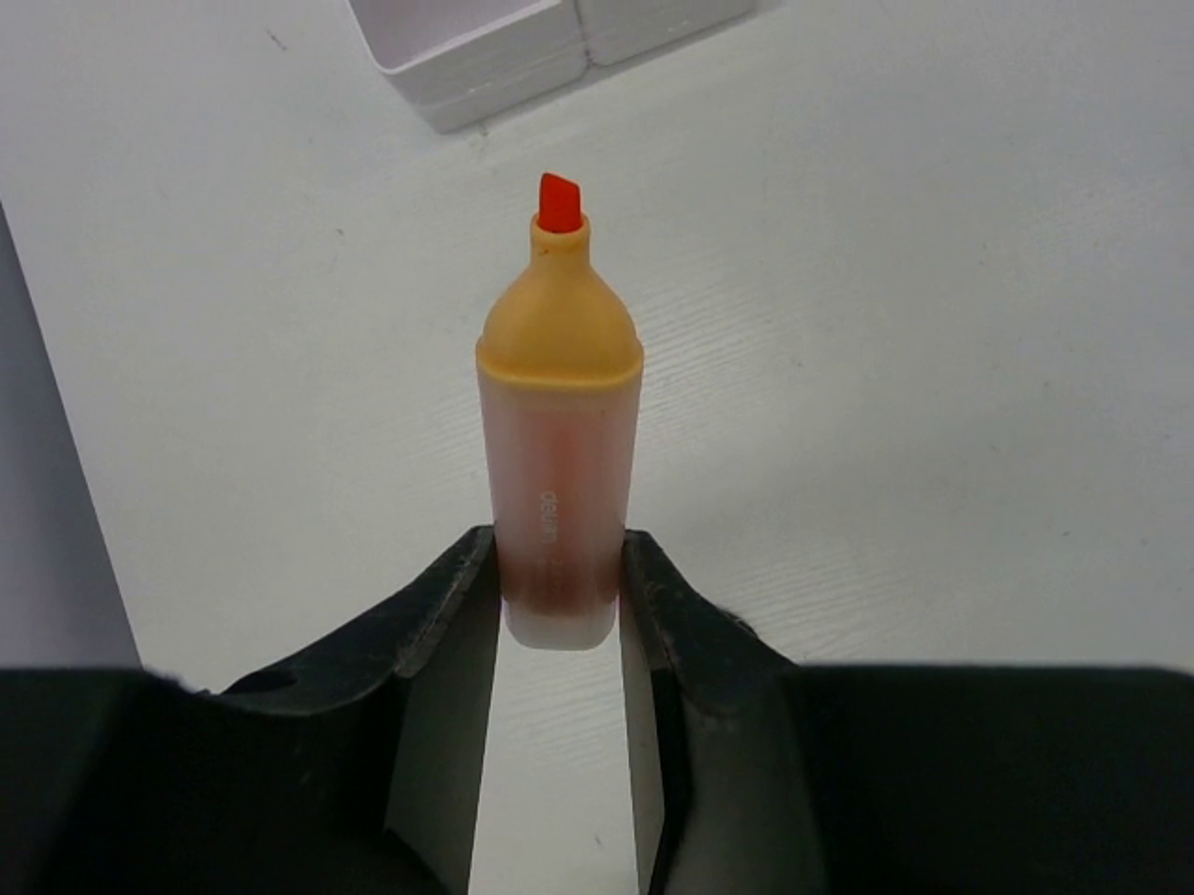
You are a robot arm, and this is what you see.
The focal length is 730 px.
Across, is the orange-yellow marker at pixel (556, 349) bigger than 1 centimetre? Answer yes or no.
yes

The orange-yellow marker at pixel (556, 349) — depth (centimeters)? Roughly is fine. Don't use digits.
ten centimetres

